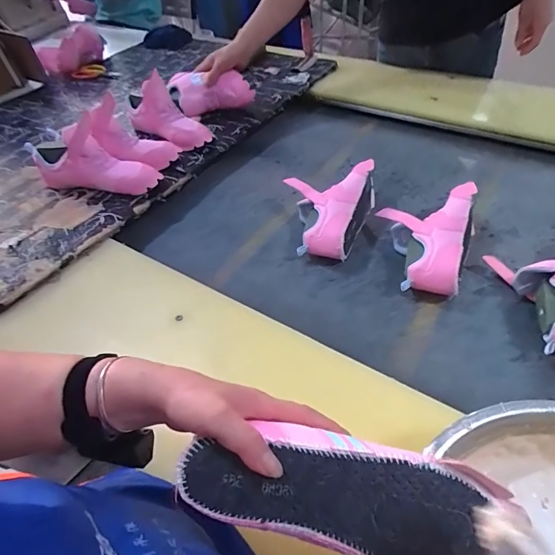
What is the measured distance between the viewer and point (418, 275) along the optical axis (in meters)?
0.657

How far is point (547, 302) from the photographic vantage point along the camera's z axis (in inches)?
23.24

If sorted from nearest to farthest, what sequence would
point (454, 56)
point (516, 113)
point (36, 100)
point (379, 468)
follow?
1. point (379, 468)
2. point (516, 113)
3. point (454, 56)
4. point (36, 100)

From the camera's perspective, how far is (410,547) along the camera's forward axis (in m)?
0.281

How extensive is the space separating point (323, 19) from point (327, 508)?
2187mm

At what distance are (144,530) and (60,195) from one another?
0.774 m

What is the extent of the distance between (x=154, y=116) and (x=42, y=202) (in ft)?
1.098

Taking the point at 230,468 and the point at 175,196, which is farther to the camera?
the point at 175,196

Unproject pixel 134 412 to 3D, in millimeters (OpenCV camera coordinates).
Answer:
(-122, 116, 336)

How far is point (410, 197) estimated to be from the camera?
87.7cm

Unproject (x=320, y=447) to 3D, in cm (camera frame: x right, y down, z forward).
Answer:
(3.3, 13.0, 29.8)

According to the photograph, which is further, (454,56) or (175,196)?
(454,56)

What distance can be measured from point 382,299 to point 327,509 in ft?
1.437

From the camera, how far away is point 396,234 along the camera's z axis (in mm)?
756

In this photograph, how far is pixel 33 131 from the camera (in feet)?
3.586

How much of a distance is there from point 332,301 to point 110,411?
0.429 meters

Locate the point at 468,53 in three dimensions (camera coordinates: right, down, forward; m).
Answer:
(0.551, -0.644, 1.138)

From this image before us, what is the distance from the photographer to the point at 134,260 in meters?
0.720

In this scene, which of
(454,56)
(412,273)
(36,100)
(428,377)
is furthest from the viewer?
(36,100)

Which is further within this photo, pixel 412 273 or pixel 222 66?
pixel 222 66

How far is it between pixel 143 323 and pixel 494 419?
49.5 cm

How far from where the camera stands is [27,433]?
33.7 centimetres

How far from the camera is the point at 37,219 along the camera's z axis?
0.811 m
